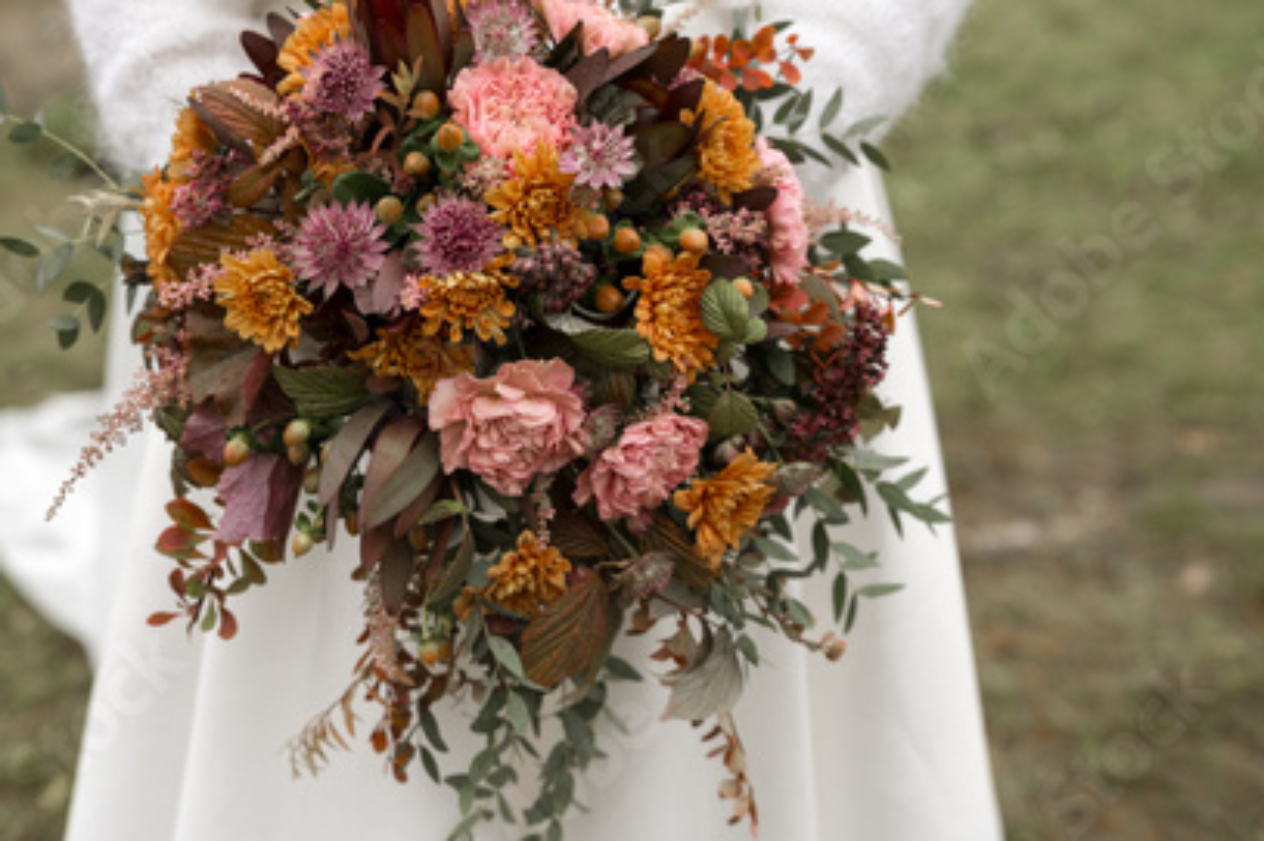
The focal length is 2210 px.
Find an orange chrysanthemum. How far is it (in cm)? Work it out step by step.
Location: (672, 308)
Edge pixels: (656, 246), (691, 373)
Apparent size = sqrt((691 - 656)**2 + (373 - 246)**2) = 132 px
True size ~ 5.3 cm
Depth = focal length * true size / apparent size = 2210 * 5.3 / 132 = 88.7 cm
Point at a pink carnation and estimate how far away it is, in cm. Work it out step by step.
Location: (510, 423)
Edge pixels: (430, 426), (582, 411)
Apparent size = sqrt((582 - 430)**2 + (426 - 411)**2) = 153 px
True size ~ 6.0 cm
Depth = focal length * true size / apparent size = 2210 * 6.0 / 153 = 86.7 cm
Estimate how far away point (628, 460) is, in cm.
87.3
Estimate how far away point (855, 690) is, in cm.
116.9
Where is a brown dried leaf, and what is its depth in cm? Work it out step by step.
Location: (569, 634)
Edge pixels: (532, 681), (604, 584)
Apparent size = sqrt((604 - 532)**2 + (681 - 584)**2) = 121 px
True size ~ 4.8 cm
Depth = focal length * true size / apparent size = 2210 * 4.8 / 121 = 87.7 cm
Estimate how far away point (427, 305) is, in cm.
86.0
